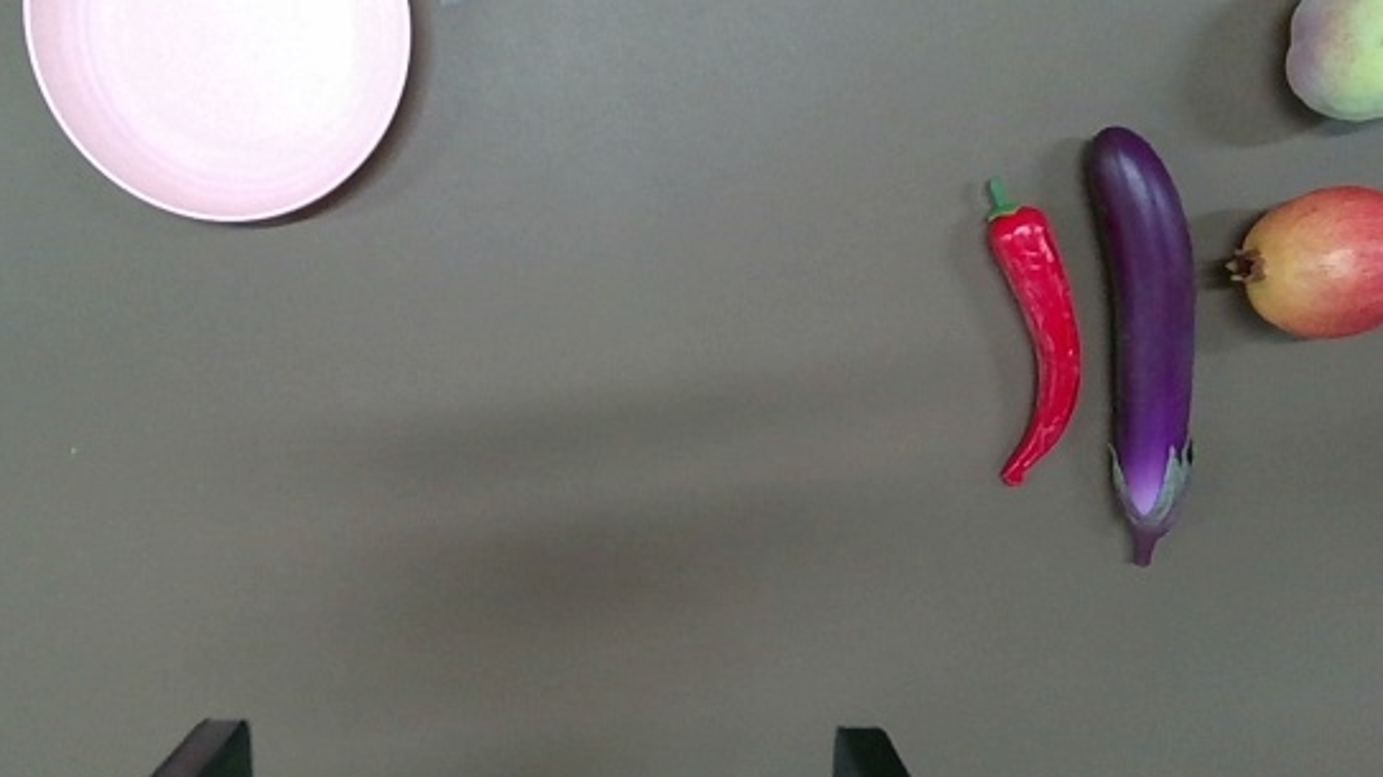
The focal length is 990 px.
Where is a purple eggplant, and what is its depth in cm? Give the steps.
Location: (1129, 184)
Edge pixels: (1132, 133), (1168, 532)
Span in the image = sqrt((1168 - 1132)**2 + (532 - 133)**2) = 401 px
Actual span ~ 22.5 cm
Depth = focal length * actual span / span in the image = 990 * 22.5 / 401 = 55.5 cm
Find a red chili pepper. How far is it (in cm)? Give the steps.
Location: (1017, 228)
Edge pixels: (1029, 208), (1043, 457)
Span in the image = sqrt((1043 - 1029)**2 + (457 - 208)**2) = 249 px
Actual span ~ 14.3 cm
Depth = focal length * actual span / span in the image = 990 * 14.3 / 249 = 56.9 cm
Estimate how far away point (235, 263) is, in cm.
55.1
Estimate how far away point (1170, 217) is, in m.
0.511
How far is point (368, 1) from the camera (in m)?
0.510
